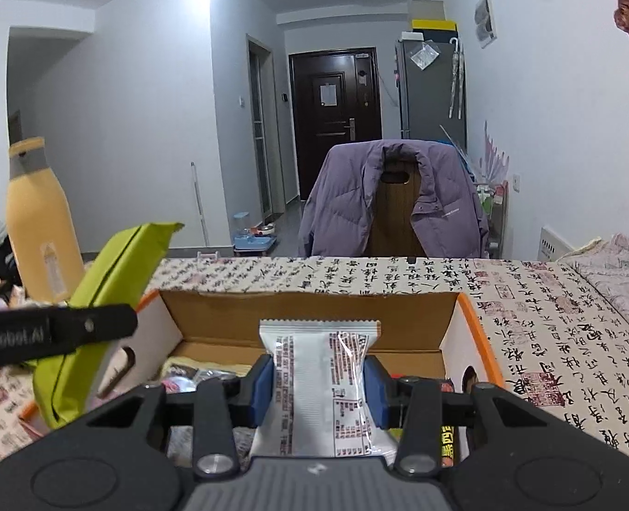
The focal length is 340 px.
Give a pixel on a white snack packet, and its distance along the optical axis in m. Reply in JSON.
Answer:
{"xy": [317, 391], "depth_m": 0.130}

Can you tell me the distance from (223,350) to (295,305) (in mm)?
101

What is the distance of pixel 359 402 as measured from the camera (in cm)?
12.6

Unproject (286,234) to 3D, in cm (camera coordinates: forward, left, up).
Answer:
(336.6, 27.8, 20.2)

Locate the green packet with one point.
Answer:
(104, 299)

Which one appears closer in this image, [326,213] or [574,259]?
[574,259]

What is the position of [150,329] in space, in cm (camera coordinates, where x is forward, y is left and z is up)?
(33.6, 17.7, -7.7)

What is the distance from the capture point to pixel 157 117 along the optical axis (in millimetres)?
2580

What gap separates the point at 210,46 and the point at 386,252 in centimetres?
232.6

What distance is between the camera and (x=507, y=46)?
1409 mm

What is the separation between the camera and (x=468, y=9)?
1.927 meters

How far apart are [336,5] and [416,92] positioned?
2.211m

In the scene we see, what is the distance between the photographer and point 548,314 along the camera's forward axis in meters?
0.371

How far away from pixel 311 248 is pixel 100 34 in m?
3.194

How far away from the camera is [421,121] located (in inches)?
106.43

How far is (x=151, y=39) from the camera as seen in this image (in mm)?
2330

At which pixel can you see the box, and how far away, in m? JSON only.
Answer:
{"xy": [469, 317], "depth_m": 0.263}

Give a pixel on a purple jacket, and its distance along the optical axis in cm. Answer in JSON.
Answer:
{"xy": [349, 198], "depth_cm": 110.0}

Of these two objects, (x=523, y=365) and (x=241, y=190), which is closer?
(x=523, y=365)

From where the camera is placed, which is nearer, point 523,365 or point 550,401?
point 550,401

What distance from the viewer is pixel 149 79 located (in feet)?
8.093
